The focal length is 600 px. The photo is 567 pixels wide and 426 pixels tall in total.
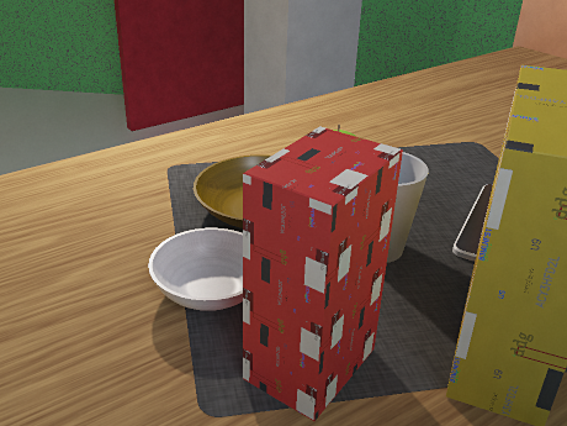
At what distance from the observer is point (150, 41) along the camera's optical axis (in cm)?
279.9

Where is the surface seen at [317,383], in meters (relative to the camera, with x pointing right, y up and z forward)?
(0.021, -0.109, 0.393)

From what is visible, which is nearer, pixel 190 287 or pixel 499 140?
pixel 190 287

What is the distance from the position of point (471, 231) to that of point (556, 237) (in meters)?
0.257

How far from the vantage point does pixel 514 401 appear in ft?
1.367

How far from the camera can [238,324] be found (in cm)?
49.0

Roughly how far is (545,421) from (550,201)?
0.162 metres

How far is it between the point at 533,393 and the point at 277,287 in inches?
7.10

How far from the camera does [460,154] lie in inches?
30.30

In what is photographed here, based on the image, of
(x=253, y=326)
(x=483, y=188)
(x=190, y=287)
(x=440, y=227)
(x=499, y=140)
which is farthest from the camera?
(x=499, y=140)

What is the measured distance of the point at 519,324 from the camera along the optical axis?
0.386 m

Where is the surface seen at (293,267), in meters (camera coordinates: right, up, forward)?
(0.006, -0.032, 0.360)

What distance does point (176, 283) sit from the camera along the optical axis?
1.711 ft

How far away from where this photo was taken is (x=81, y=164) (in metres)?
0.717

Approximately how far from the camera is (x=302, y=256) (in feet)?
1.155

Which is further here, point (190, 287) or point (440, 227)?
point (440, 227)

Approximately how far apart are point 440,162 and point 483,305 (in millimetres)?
386
